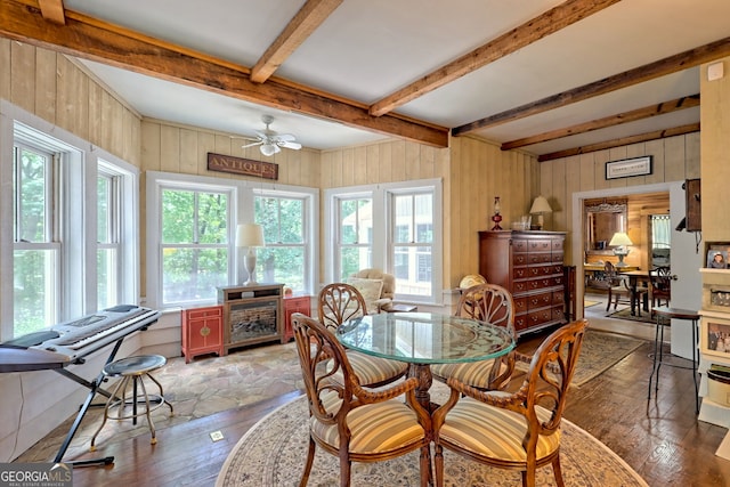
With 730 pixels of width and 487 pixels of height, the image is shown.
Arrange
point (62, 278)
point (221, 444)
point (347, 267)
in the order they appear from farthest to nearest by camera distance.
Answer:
point (347, 267)
point (62, 278)
point (221, 444)

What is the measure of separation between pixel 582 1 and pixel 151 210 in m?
4.43

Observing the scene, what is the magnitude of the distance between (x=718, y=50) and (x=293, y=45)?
3.07m

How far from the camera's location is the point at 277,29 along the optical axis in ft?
7.57

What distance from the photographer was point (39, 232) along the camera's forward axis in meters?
2.64

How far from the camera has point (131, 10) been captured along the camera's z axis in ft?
6.93

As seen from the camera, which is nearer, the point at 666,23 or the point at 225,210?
the point at 666,23

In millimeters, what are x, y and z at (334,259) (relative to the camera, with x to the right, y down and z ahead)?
(-469, 248, 5316)

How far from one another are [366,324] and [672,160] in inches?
186

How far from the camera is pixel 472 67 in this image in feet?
8.60

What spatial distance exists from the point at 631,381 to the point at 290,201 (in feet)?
15.2

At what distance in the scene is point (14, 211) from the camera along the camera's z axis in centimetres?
238

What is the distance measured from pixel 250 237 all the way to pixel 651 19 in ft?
13.3

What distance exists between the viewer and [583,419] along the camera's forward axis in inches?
104

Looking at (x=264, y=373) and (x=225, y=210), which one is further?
(x=225, y=210)

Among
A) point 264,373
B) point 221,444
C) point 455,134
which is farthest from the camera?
point 455,134

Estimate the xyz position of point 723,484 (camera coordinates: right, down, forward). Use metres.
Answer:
(1.99, 1.34, 1.90)

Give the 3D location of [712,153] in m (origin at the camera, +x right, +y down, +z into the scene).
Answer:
(2.60, -0.68, 2.57)

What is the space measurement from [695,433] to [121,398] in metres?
4.33

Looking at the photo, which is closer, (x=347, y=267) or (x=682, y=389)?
(x=682, y=389)

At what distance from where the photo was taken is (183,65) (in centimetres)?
254

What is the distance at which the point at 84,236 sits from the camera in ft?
9.48

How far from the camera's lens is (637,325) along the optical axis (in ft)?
18.4
